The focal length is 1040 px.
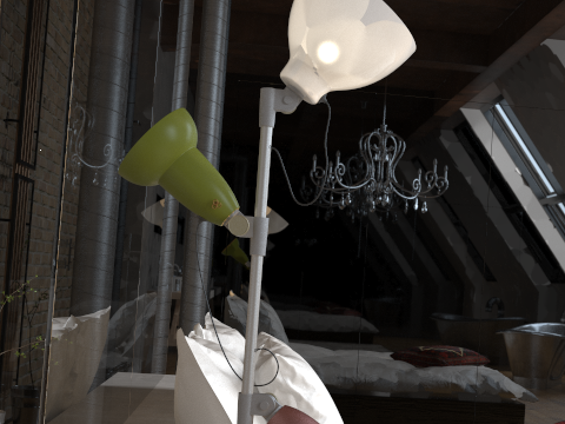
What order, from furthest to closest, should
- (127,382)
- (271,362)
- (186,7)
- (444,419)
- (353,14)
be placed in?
(444,419)
(186,7)
(127,382)
(271,362)
(353,14)

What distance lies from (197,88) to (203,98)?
78 millimetres

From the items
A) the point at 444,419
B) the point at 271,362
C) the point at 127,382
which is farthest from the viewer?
the point at 444,419

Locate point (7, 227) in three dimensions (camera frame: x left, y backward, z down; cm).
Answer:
(142, -561, 9)

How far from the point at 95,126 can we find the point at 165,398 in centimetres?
180

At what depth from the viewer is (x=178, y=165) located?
2.03 meters

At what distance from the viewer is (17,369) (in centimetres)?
557

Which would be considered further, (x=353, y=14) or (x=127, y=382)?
(x=127, y=382)

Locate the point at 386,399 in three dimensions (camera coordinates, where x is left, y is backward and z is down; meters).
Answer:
(-0.56, -5.61, 1.02)

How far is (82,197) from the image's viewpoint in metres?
2.14

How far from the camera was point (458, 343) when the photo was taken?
5.64 m

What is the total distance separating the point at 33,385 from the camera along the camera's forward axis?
18.3 feet

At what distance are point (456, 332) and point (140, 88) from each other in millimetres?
3139

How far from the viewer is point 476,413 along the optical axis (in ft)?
18.4

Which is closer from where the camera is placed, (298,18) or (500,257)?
(298,18)

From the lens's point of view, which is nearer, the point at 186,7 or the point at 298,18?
the point at 298,18

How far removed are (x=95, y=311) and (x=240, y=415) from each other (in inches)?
21.9

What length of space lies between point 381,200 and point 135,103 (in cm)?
294

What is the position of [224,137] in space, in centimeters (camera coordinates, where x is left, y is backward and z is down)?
(31, -567, -40)

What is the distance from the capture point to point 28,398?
556 centimetres

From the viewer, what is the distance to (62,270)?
1978mm

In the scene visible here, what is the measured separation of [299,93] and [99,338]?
84cm

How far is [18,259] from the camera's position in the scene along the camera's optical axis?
5.60 meters
